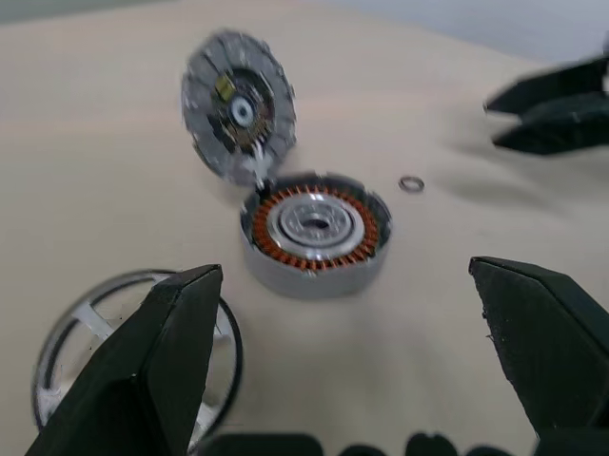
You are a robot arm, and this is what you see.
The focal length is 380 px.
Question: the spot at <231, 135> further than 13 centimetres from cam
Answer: Yes.

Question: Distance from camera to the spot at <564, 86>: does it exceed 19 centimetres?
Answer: Yes.

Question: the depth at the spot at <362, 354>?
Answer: 19 centimetres.

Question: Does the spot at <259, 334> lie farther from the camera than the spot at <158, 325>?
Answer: Yes.

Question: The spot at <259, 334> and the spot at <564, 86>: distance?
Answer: 25 centimetres.

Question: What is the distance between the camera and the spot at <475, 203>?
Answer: 28 centimetres.

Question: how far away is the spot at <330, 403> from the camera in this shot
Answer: 17 centimetres.

